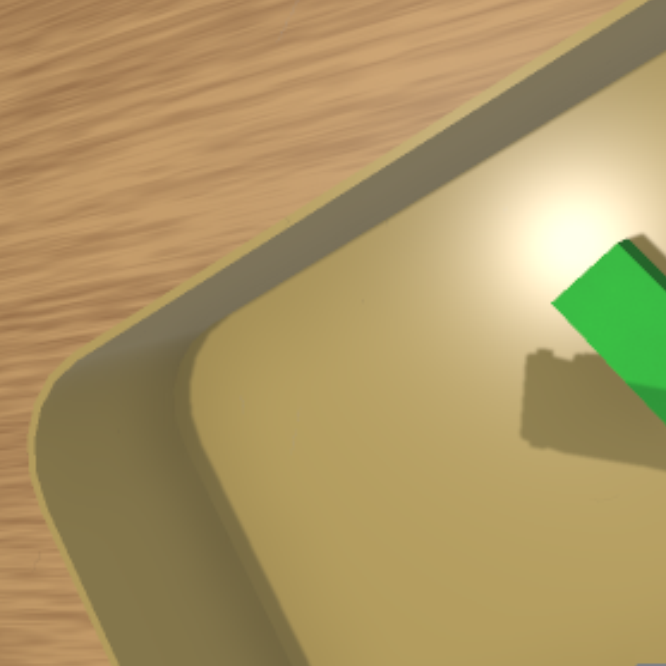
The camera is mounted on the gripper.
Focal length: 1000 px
Distance between the block at pixel (655, 338) and the surface at (178, 204) please

approx. 17.8 centimeters

Between the bin at pixel (492, 509) and the surface at (109, 463), what's the distance?

approx. 12.8 centimeters

What depth does the camera see the bin at pixel (492, 509) at?

approx. 33.6 centimeters

Can you tell how far the surface at (109, 463) is from the camera?

approx. 34.0 centimeters

For this image, is the surface at (319, 616) less than 20 centimeters away from the camera? (yes/no)

no

Which is further off, the surface at (178, 204) or the surface at (480, 15)?

the surface at (178, 204)

